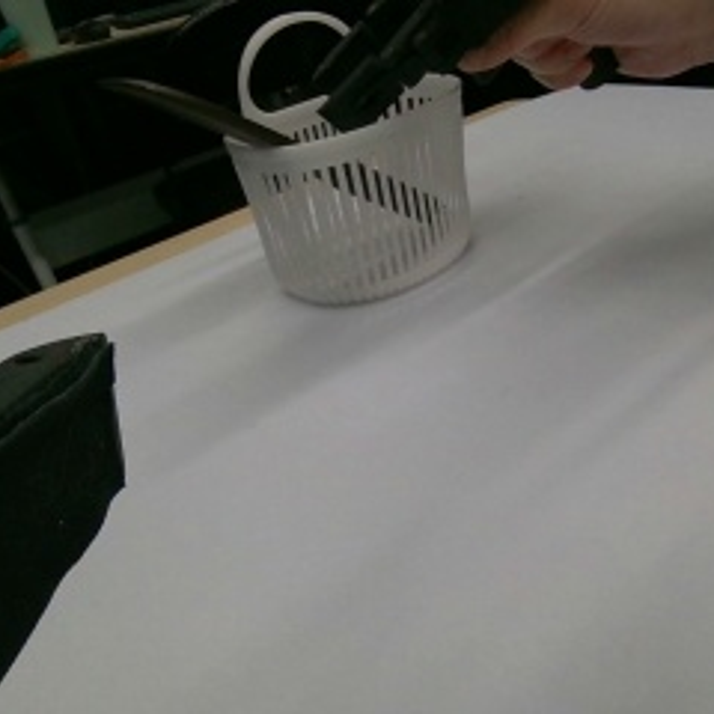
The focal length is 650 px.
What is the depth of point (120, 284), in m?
0.446
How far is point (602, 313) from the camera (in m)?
0.316
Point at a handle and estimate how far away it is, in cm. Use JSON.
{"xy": [248, 52], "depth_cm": 35.5}
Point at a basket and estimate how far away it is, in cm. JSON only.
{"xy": [358, 200], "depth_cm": 32.7}
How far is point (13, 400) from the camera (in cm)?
7.0
